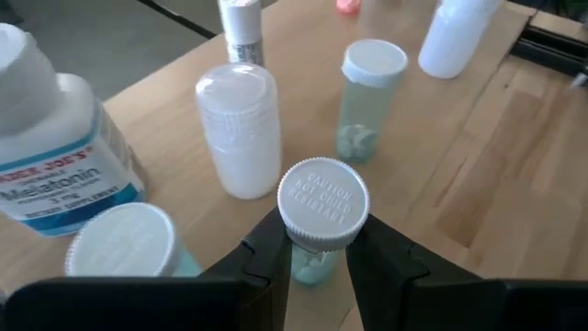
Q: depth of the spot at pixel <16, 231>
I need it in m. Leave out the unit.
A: 0.143
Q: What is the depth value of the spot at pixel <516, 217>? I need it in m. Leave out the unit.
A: 0.315
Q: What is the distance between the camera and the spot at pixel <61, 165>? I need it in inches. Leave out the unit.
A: 4.3
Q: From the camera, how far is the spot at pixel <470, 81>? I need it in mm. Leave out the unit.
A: 216
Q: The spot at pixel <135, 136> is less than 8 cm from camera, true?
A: No
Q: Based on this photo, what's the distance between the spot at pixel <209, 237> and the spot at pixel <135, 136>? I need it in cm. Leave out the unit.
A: 8.5
